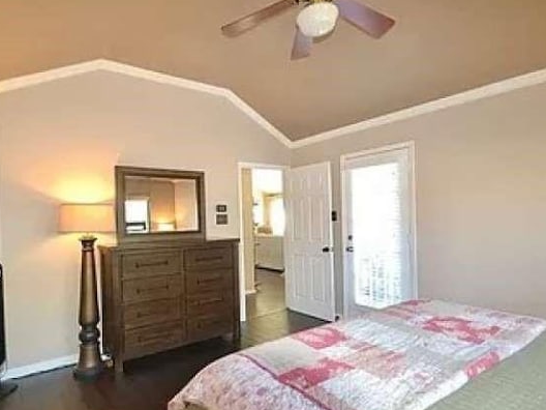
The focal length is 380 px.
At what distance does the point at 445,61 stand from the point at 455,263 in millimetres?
1830

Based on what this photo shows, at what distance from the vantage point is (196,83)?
14.5 feet

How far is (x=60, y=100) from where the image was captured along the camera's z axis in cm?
354

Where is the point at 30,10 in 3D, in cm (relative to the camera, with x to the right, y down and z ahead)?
(-152, -121, 240)

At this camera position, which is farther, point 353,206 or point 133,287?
point 353,206

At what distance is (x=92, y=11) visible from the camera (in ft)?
8.68

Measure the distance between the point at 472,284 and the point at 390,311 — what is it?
1747 mm

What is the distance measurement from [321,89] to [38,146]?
2.79 meters

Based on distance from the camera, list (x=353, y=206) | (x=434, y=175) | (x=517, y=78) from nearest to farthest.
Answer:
1. (x=517, y=78)
2. (x=434, y=175)
3. (x=353, y=206)

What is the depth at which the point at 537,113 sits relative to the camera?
321 cm

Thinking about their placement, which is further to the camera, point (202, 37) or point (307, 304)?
point (307, 304)

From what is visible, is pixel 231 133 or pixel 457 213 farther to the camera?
pixel 231 133

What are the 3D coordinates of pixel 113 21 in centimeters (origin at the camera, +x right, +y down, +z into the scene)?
(-119, -136, 286)

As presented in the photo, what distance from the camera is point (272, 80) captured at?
13.6ft

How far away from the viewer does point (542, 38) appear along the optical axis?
2.83 m

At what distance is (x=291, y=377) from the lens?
1.36m

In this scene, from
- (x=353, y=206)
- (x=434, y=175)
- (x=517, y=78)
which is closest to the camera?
(x=517, y=78)

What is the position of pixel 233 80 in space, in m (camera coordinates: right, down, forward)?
(-0.45, -1.39, 4.35)

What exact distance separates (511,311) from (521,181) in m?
1.11

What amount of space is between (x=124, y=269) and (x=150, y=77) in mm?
2064

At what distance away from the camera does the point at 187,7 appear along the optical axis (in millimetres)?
2834

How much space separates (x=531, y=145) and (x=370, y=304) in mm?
2261

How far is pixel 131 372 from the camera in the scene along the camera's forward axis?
3.27m
